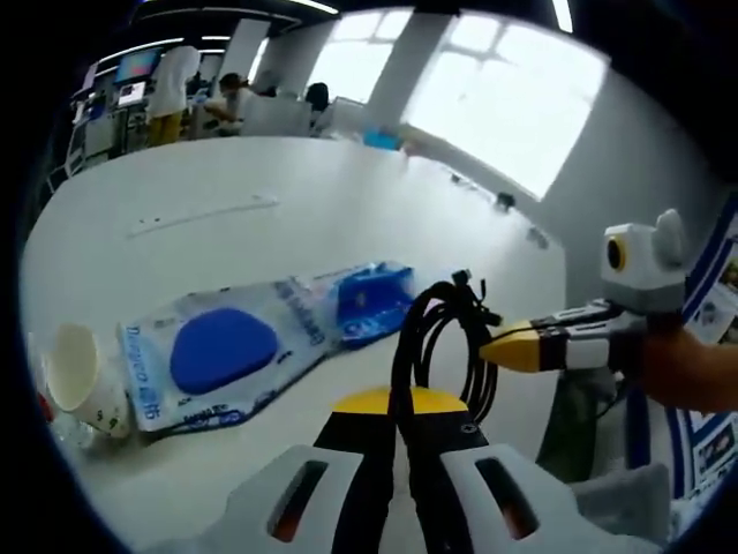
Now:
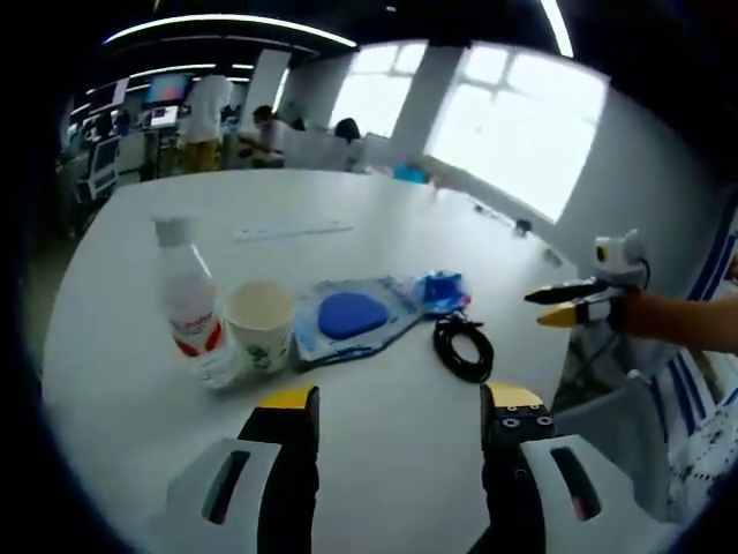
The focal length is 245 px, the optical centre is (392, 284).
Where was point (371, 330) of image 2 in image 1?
[245, 377]
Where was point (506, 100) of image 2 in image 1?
[494, 70]
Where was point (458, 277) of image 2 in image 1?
[407, 272]
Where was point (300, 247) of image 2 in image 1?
[193, 237]
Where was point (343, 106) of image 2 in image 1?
[319, 74]
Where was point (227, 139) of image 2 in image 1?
[195, 111]
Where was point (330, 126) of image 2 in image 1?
[303, 93]
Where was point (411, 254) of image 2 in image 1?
[347, 236]
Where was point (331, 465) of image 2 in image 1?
out of view
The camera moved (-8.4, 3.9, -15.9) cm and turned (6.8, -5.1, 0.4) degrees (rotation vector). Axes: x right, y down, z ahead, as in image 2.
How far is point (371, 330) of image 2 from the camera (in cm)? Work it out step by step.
Match in image 1: (245, 377)
Lens distortion: too large to triangulate
Depth: about 33.4 cm
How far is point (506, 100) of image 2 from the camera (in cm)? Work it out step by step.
Match in image 1: (494, 70)
Lens distortion: too large to triangulate
Depth: about 181.1 cm
